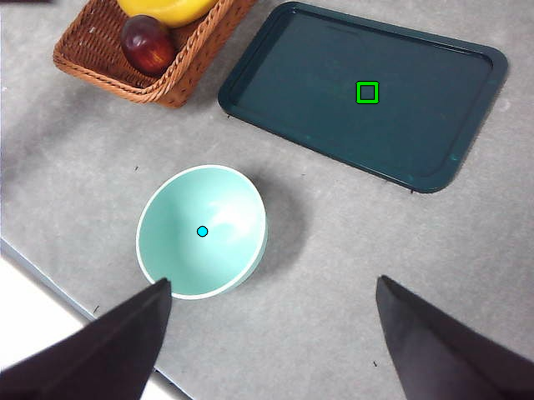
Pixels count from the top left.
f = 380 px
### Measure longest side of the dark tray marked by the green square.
27.5 cm.

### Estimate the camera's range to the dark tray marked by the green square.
About 38.8 cm.

